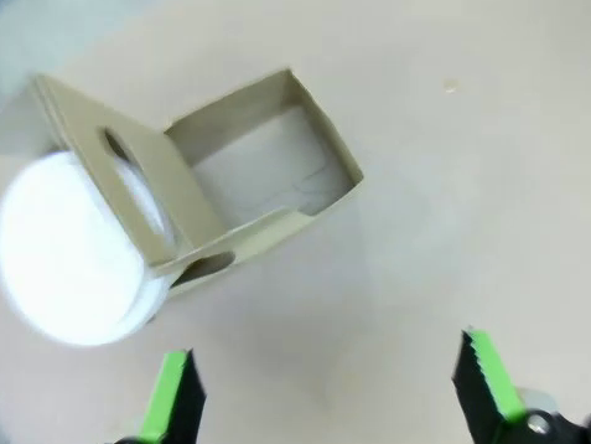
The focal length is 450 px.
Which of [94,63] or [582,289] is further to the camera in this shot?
[94,63]

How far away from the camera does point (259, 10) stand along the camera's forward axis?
367mm

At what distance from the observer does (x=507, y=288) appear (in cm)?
33.8

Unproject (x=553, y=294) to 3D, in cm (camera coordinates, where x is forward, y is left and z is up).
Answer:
(33.3, -21.7, -5.9)

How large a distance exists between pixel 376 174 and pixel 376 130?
0.116 ft

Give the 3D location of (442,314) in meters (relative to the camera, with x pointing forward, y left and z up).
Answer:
(0.342, -0.118, -0.073)

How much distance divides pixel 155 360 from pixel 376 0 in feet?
1.203

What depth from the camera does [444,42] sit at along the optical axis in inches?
13.78

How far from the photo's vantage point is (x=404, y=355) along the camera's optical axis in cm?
34.4

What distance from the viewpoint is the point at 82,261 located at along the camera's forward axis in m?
0.182

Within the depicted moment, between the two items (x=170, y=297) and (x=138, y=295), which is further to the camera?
(x=170, y=297)

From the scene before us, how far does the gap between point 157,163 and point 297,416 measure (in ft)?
0.797

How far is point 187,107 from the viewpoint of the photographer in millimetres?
369

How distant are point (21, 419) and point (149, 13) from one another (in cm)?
42.7

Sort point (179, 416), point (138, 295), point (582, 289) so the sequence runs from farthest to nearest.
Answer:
point (582, 289), point (138, 295), point (179, 416)

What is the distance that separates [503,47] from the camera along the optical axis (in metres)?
0.345

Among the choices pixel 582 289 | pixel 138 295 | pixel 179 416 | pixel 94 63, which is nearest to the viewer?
pixel 179 416

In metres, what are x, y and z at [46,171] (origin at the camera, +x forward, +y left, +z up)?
(0.180, 0.112, 0.023)

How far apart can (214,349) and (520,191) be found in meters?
0.286

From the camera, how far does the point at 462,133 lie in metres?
0.346

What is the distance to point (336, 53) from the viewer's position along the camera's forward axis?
1.176ft

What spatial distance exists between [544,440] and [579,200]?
1.076 feet

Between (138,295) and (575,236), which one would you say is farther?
(575,236)
